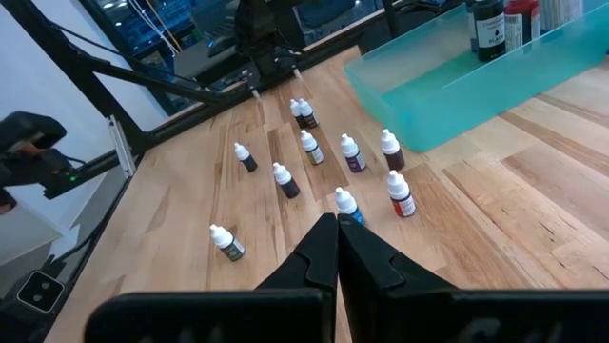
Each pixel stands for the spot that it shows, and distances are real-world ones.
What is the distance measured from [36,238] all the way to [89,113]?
102.6cm

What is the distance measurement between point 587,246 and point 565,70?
8.30 inches

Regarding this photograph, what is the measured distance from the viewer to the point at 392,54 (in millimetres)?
449

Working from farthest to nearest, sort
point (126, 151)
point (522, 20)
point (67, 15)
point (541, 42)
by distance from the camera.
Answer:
1. point (67, 15)
2. point (126, 151)
3. point (522, 20)
4. point (541, 42)

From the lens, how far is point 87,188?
726 millimetres

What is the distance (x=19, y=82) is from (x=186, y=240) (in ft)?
8.42

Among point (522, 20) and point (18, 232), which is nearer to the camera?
point (522, 20)

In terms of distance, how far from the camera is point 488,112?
331mm

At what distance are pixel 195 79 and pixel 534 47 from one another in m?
0.85

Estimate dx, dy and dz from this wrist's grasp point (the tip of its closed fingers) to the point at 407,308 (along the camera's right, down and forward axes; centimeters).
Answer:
(0.5, 0.2, -6.2)

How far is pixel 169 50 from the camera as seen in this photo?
11.207 ft

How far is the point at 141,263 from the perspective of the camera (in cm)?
40.4

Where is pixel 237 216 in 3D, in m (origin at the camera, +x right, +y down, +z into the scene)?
(-0.093, 0.057, 0.396)

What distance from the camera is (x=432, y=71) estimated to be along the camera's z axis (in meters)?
0.47

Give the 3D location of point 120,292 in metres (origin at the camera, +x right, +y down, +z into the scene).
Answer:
(-0.233, 0.148, 0.375)

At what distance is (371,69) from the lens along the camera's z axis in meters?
0.45

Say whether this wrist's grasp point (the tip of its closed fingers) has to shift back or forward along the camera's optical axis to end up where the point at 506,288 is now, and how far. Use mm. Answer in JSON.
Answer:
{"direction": "forward", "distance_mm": 100}

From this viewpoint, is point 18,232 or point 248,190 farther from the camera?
point 18,232

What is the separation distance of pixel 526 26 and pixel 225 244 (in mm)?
422

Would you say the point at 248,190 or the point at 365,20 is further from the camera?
the point at 365,20

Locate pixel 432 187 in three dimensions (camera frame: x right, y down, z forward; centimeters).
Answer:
(12.0, 1.4, 30.1)

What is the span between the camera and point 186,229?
1.392 feet

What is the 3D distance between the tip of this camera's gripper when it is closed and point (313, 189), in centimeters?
26.6

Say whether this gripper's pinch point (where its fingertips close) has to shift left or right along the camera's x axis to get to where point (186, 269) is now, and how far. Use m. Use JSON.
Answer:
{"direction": "left", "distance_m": 0.155}

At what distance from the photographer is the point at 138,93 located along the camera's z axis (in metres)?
2.58

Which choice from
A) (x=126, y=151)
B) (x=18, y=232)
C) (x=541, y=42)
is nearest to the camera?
(x=541, y=42)

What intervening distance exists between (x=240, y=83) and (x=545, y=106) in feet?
2.07
